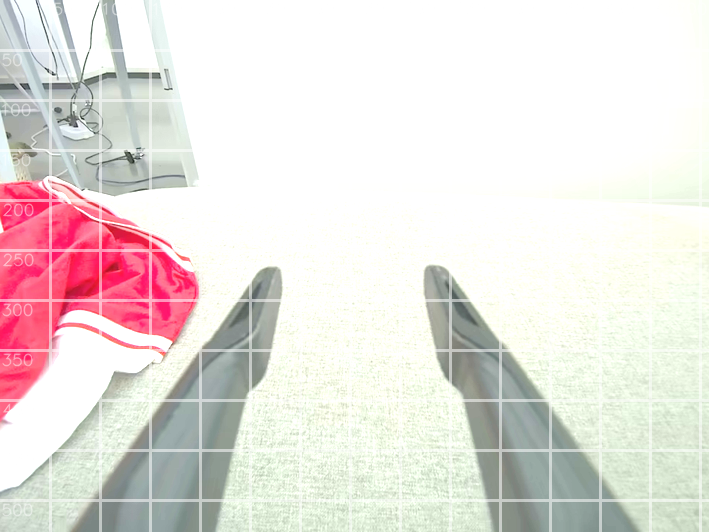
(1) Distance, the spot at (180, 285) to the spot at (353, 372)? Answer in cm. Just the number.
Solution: 15.2
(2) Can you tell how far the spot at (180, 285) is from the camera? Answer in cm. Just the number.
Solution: 27.7
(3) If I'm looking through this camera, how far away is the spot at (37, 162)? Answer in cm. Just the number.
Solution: 134.4
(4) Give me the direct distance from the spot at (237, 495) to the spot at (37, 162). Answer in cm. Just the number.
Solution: 176.8
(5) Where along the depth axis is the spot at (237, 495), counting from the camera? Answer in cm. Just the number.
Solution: 18.0
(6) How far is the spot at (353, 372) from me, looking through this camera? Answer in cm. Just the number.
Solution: 23.4
